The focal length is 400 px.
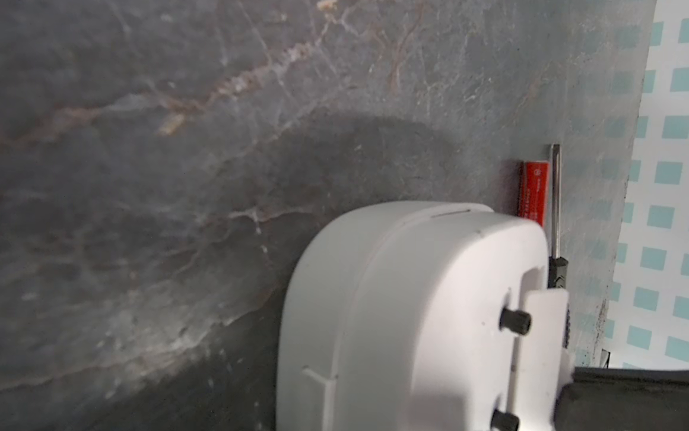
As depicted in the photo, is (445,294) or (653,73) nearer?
(445,294)

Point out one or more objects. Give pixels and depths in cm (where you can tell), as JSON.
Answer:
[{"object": "alarm", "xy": [391, 333], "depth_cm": 7.9}, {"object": "slim screwdriver", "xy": [554, 186]}]

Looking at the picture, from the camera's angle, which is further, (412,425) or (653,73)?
(653,73)

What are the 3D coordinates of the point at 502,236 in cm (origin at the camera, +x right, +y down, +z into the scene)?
(4.1, 0.5, 10.0)

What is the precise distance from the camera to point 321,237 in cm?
10.1

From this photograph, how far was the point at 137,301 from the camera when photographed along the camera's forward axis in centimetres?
7.3

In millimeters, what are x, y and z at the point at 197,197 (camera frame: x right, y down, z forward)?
(-28, -3, 79)

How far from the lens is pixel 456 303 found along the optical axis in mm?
86

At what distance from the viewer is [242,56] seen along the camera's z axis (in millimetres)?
83

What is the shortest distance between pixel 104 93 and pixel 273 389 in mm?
71

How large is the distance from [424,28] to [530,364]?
10.7cm

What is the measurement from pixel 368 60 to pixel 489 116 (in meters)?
0.083

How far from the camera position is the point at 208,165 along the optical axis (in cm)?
8.0

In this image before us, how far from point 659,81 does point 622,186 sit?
19.1cm

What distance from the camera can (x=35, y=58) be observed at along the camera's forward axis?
5.9 centimetres

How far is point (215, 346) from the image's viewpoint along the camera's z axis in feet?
0.280

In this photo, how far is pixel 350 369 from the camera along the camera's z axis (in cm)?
8.2

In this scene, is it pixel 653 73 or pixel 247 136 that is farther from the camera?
pixel 653 73
